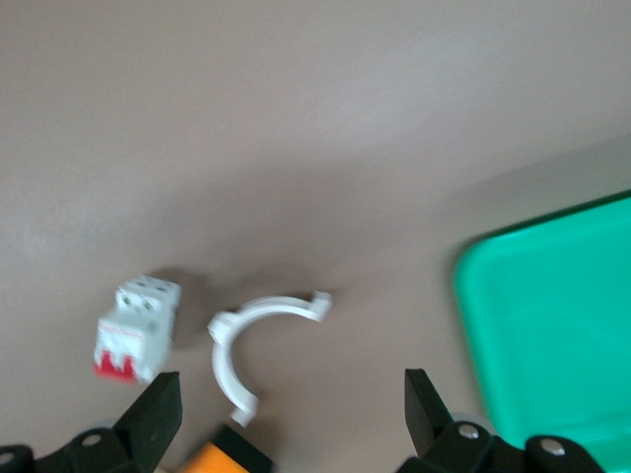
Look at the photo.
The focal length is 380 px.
How far am I from the breaker near column 134, row 328, measured at the fingertips? Report lengths in cm.
20.1 cm

